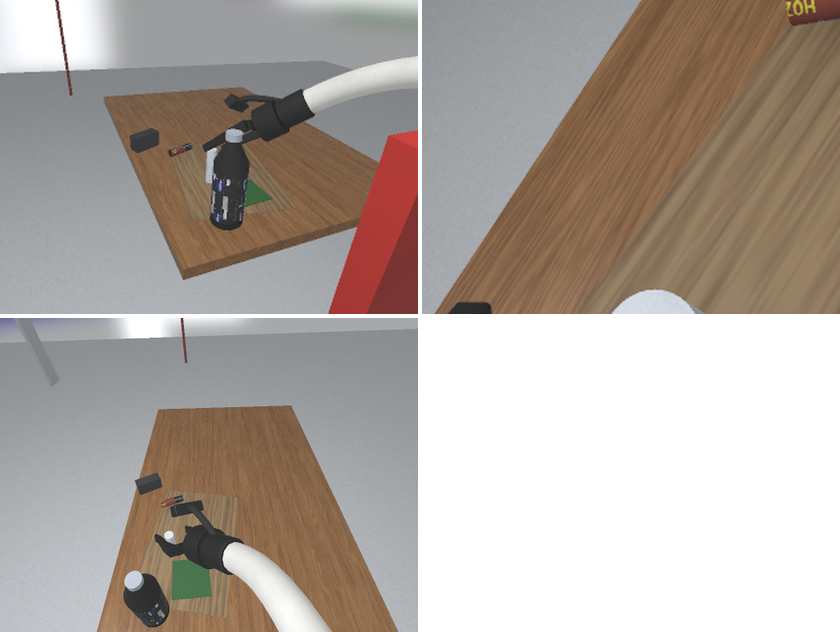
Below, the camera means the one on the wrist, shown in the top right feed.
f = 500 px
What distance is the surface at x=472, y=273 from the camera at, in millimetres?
247
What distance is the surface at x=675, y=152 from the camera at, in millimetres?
224
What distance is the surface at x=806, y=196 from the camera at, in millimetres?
186
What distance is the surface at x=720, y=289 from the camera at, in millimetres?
186
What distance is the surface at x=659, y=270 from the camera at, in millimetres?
201
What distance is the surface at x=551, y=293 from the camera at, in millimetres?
220
